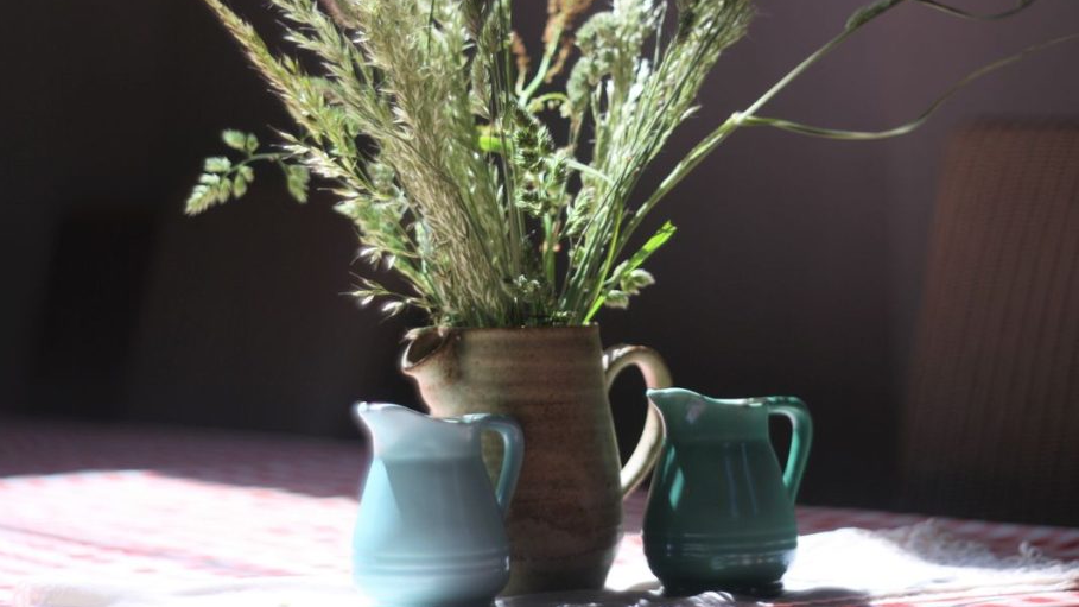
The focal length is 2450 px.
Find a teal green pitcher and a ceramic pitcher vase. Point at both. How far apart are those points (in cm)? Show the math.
Teal green pitcher: pixel (723, 493), depth ~ 129.3 cm
Ceramic pitcher vase: pixel (553, 438), depth ~ 130.3 cm
Offset across the image ~ 9.4 cm
Depth offset = 130.3 - 129.3 = 1.0 cm
Total distance = sqrt(offset across the image**2 + depth offset**2) = sqrt(9.4**2 + 1.0**2) = 9.5 cm
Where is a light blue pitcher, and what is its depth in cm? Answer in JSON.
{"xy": [433, 510], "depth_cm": 122.4}
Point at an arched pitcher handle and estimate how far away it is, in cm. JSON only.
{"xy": [653, 419], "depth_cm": 137.7}
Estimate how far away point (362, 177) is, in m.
1.334
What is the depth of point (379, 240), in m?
1.339
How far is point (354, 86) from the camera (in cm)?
126.9
